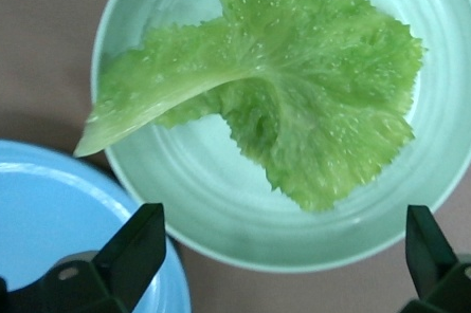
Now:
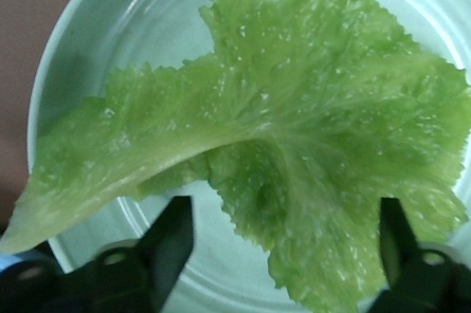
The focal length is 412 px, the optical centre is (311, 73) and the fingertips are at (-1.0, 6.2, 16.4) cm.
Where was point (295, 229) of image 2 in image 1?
[284, 141]
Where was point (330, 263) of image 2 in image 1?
[312, 170]
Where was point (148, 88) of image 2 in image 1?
[175, 41]
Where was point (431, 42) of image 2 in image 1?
[385, 7]
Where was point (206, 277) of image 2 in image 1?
[220, 191]
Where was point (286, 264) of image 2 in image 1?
[278, 168]
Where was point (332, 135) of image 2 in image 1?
[312, 75]
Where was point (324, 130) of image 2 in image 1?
[305, 71]
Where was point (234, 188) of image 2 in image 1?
[239, 120]
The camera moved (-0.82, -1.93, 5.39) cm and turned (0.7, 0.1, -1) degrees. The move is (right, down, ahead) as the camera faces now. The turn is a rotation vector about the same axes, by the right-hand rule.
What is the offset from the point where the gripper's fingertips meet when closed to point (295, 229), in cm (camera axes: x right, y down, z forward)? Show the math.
Match in image 1: (284, 141)
Lens distortion: small
Corrected for the turn = (284, 141) rotated by (-0.7, -0.1, 1) degrees = (282, 146)
Disparity in y = 146 − 229 = -83 px
Pixels from centre = 146 − 73 = 73 px
Depth = (focal length × move down − pixels from centre × move ahead) ÷ disparity = (412 × (-1.93) − 73 × 5.39) ÷ (-83) = (-795.16 − 393.47) ÷ (-83) = -1188.63 ÷ (-83) = 14.3 cm
Right of the camera = (x − centre x) × depth ÷ focal length = (295 − 311) × 14.3 ÷ 412 = -0.6 cm
Down from the camera = (y − centre y) × depth ÷ focal length = (229 − 73) × 14.3 ÷ 412 = 5.4 cm
From the fingertips = (right, down, depth) − fingertips = (-0.6, 5.4, 14.3) − (-1.0, 6.2, 16.4) = (0.4, -0.8, -2.1) cm
Would closing now pinch that exact spot? yes
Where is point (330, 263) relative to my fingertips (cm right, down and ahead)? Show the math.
Match in image 1: (312, 170)
Lens distortion: small
Corrected for the turn = (312, 170) rotated by (-0.7, -0.1, 1) degrees = (310, 175)
Disparity in y = 175 − 263 = -88 px
Pixels from centre = 175 − 73 = 102 px
Depth = (focal length × move down − pixels from centre × move ahead) ÷ disparity = (412 × (-1.93) − 102 × 5.39) ÷ (-88) = (-795.16 − 549.78) ÷ (-88) = -1344.94 ÷ (-88) = 15.3 cm
Right of the camera = (x − centre x) × depth ÷ focal length = (330 − 311) × 15.3 ÷ 412 = 0.7 cm
Down from the camera = (y − centre y) × depth ÷ focal length = (263 − 73) × 15.3 ÷ 412 = 7.1 cm
From the fingertips = (right, down, depth) − fingertips = (0.7, 7.1, 15.3) − (-1.0, 6.2, 16.4) = (1.7, 0.9, -1.1) cm
Would closing now pinch that exact spot? yes
